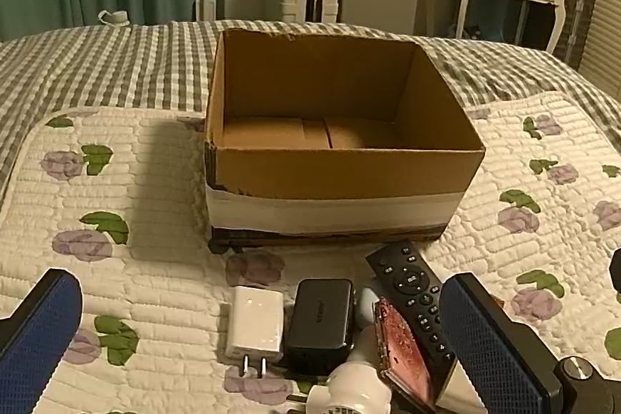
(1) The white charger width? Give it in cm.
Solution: 3.9 centimeters
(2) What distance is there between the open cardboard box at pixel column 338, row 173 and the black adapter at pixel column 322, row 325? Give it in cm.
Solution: 10.9 centimeters
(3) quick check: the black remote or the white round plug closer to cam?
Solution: The white round plug
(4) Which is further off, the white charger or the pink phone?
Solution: The white charger
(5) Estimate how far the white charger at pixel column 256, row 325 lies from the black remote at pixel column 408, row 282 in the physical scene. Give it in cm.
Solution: 12.1 centimeters
